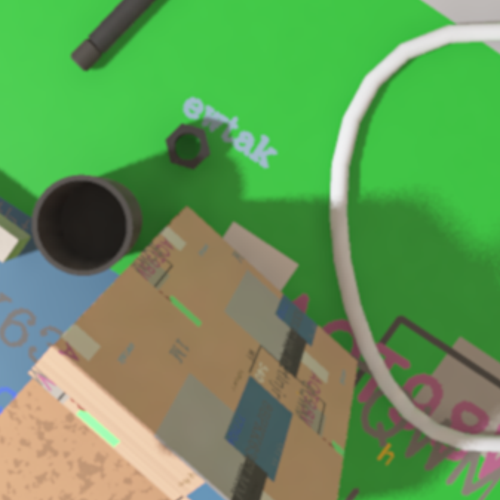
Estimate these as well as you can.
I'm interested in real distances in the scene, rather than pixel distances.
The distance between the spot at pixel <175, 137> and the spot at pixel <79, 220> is 5.2 cm.
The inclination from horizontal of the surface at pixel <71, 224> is 0 degrees.
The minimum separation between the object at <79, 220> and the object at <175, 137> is 2.0 cm.
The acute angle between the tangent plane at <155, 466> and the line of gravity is 66 degrees.
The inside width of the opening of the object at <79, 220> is 3.2 cm.
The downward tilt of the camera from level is 83 degrees.
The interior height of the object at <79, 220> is 3.1 cm.
